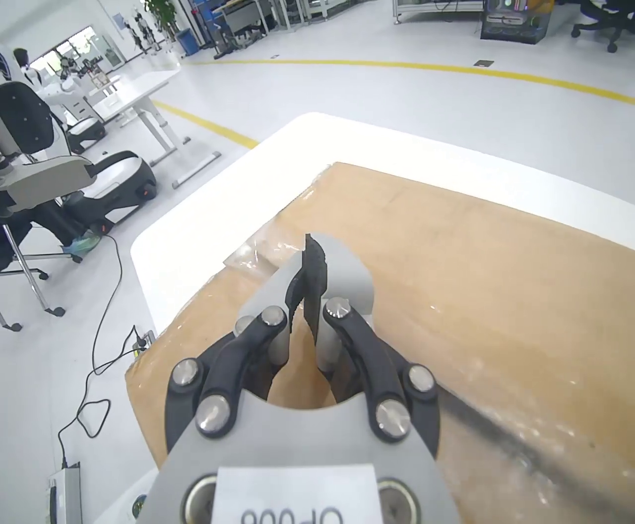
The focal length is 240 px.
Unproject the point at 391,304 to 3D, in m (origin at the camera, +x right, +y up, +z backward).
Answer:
(0.045, -0.027, -0.128)

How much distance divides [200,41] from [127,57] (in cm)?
166.3

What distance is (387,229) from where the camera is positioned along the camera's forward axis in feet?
0.520

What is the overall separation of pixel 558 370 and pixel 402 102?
201.1 cm

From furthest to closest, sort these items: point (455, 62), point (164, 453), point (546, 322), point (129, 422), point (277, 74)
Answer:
point (277, 74) → point (455, 62) → point (129, 422) → point (164, 453) → point (546, 322)

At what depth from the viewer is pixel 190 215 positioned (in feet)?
1.772

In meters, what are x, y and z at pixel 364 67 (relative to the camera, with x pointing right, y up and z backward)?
(0.544, 1.790, -2.163)

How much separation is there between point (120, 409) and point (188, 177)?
1.581 m

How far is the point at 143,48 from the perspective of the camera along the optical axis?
474.7 cm

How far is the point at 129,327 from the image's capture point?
1.217 meters

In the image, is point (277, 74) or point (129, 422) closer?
point (129, 422)

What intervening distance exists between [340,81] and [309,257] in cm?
260.6

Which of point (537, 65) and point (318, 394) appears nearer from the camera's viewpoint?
point (318, 394)

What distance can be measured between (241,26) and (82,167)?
5.696m

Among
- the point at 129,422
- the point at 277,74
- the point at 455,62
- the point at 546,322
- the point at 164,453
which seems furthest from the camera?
the point at 277,74

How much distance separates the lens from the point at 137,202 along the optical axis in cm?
179.7

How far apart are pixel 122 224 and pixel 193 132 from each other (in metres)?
1.240

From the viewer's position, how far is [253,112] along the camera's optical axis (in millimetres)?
2282

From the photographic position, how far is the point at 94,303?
139.8 cm

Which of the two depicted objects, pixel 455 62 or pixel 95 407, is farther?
pixel 455 62

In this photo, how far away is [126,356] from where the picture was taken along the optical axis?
112.3cm

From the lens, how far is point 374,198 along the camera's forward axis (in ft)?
0.584

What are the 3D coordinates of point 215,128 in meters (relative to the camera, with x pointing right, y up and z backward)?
(-0.912, 1.267, -2.333)
